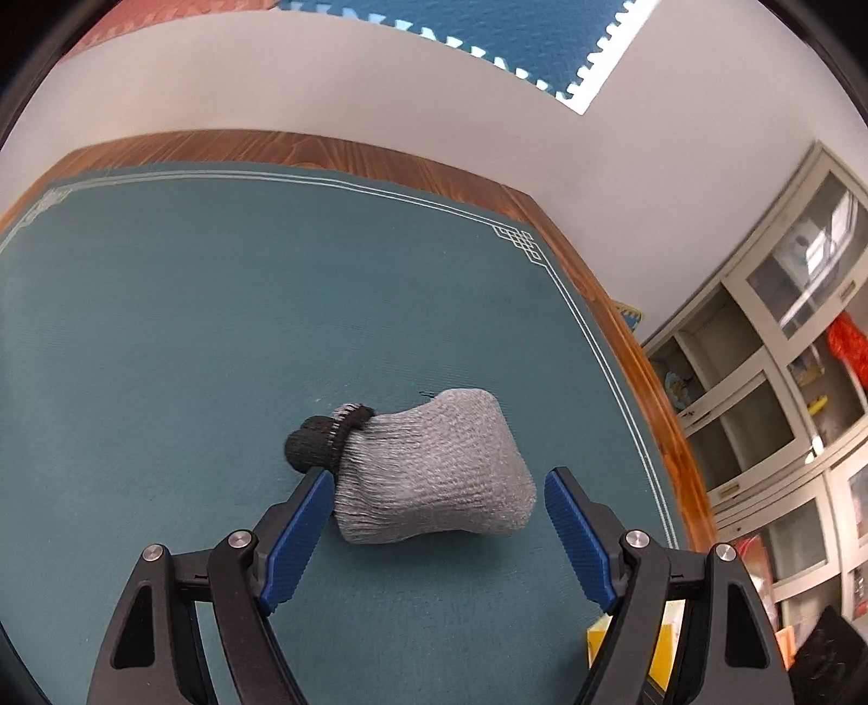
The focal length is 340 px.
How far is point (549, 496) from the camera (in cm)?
10.7
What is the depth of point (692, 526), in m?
0.25
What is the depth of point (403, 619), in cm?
12.8
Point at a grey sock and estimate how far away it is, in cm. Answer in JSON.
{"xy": [438, 466], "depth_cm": 12.6}
